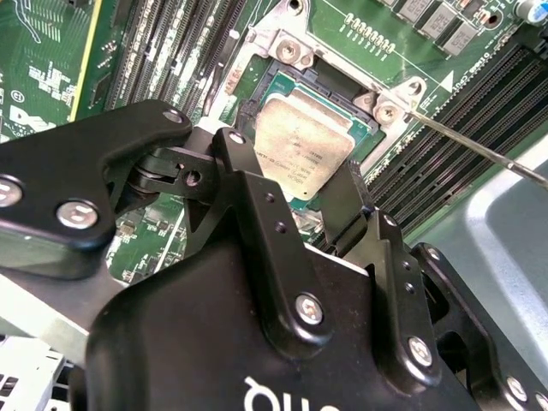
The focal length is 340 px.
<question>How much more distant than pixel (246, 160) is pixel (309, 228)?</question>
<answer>0.08 m.</answer>
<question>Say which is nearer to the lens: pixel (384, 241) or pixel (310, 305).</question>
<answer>Pixel (310, 305).</answer>
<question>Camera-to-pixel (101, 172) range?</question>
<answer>0.07 m.</answer>
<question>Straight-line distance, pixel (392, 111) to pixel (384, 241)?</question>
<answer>0.06 m.</answer>
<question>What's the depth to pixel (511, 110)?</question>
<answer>0.14 m.</answer>
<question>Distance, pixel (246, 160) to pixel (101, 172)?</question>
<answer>0.05 m.</answer>
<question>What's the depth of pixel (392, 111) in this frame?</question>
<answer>0.14 m.</answer>
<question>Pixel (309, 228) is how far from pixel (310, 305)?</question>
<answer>0.12 m.</answer>
